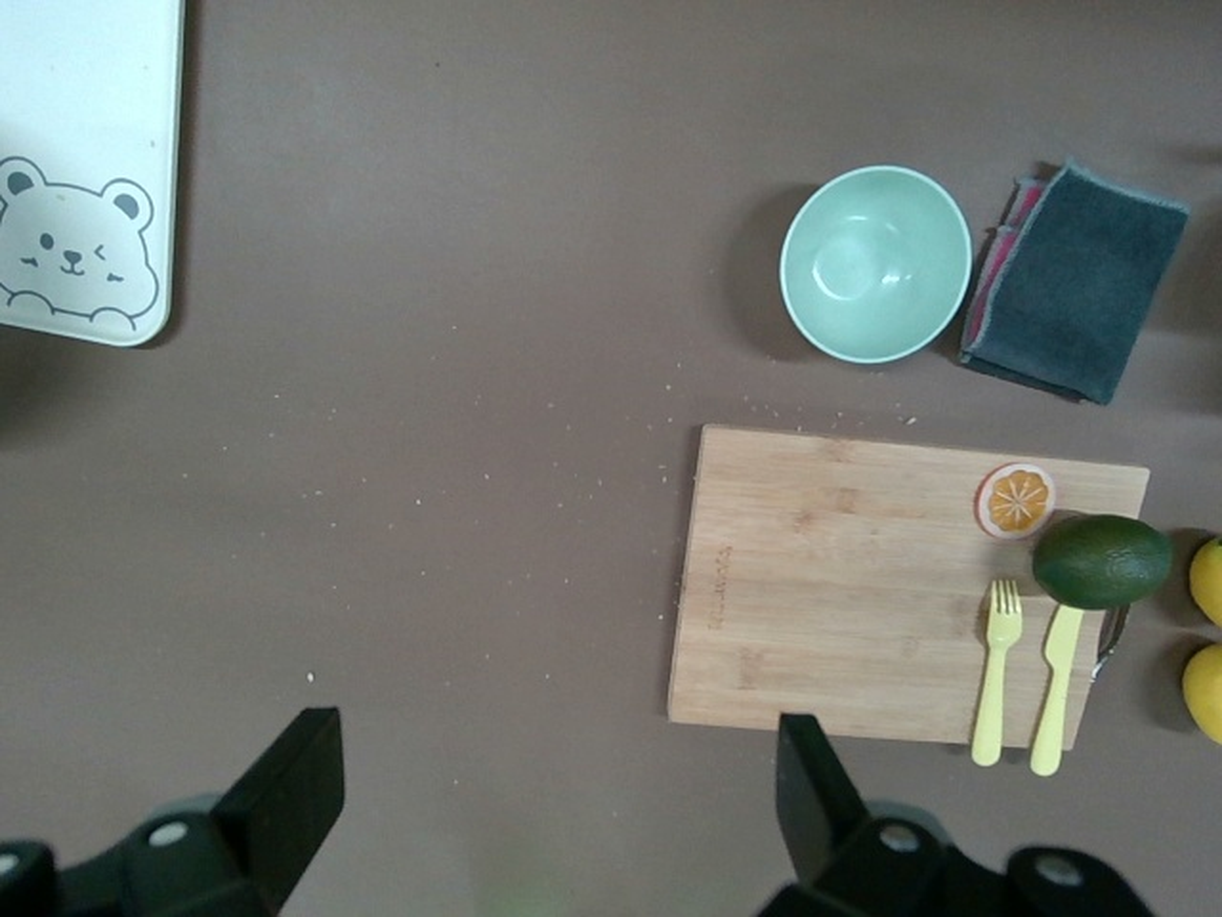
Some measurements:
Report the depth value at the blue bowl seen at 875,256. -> Approximately 49.3 cm.
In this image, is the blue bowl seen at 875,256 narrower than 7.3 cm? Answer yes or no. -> no
